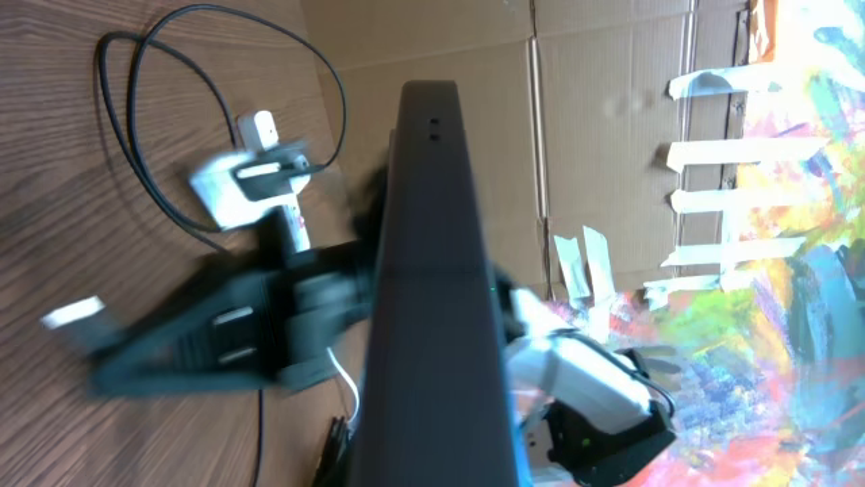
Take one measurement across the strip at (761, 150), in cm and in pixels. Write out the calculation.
Real size ≈ 33.6 cm
Edge pixels: (666, 158), (822, 146)
Size in pixels = √((822 - 666)² + (158 - 146)²) = 156 px
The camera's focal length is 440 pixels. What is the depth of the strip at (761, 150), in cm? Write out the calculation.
Depth = focal length · real size / size in pixels = 440 · 33.6 / 156 = 94.8 cm
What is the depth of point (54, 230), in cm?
28.2
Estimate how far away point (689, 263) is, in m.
1.051
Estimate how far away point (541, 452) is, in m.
0.465
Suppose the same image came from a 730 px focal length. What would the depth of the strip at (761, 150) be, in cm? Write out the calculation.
Depth = focal length · real size / size in pixels = 730 · 33.6 / 156 = 157.2 cm
